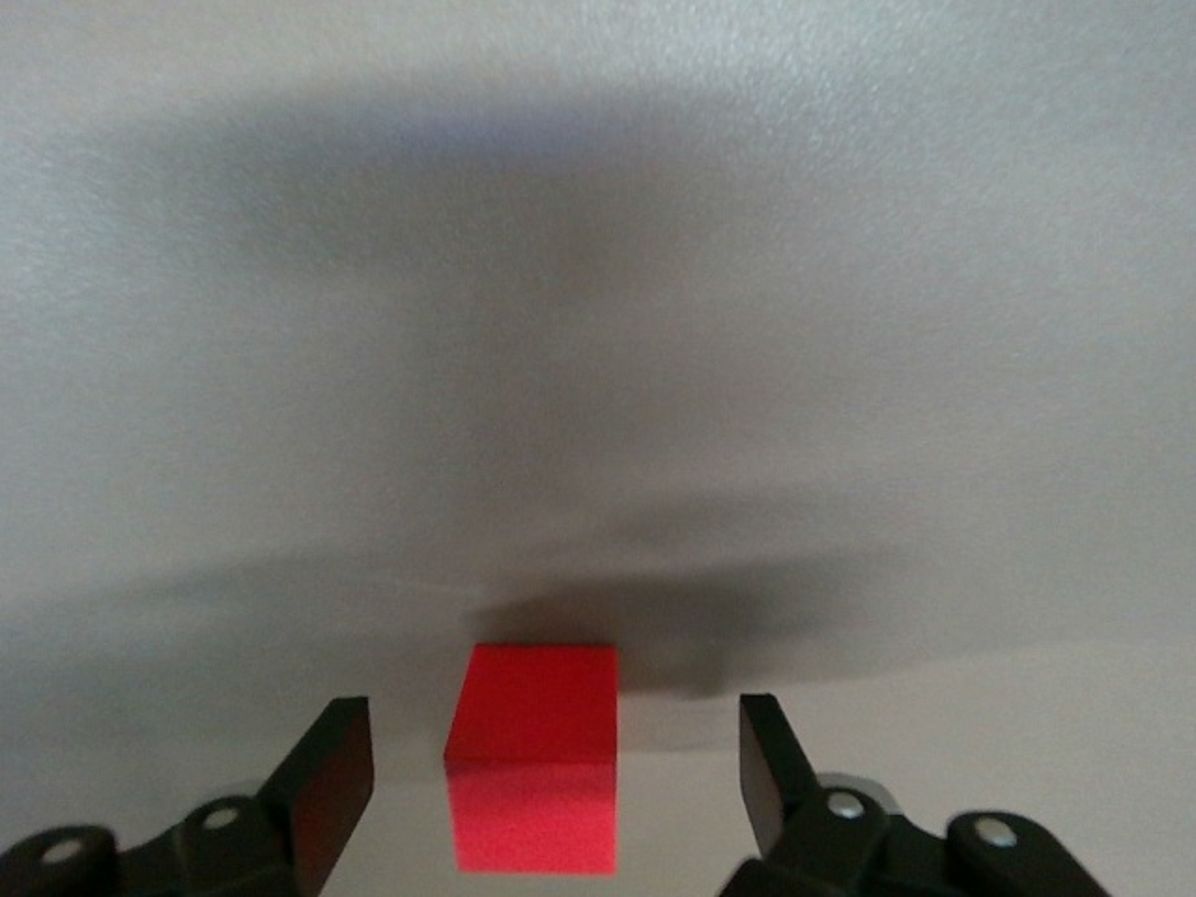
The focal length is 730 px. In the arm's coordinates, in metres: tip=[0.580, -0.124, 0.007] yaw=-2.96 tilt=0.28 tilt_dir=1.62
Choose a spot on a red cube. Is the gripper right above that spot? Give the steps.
Red cube: at (535, 782)
Where the gripper would land: (554, 714)
Gap right in the picture ≈ -0.003 m
Gap up in the picture ≈ 0.000 m
Picture right, in the arm's axes = (cos(yaw), sin(yaw)) = (cos(-2.96), sin(-2.96)) = (-0.984, -0.181)
Picture up, in the arm's axes = (-sin(yaw), cos(yaw)) = (0.181, -0.984)
Move = gap right * picture right + gap up * picture up = -0.003 * (-0.984, -0.181) + 0.000 * (0.181, -0.984) = (0.003, 0.001) m
Goal = tip + move = (0.580, -0.124) + (0.003, 0.001) = (0.583, -0.123) m
Distance to move = sqrt(0.003^2 + 0.001^2) = 0.003 m
Lined up (within 0.02 m)? 0.003 < 0.02, so yes
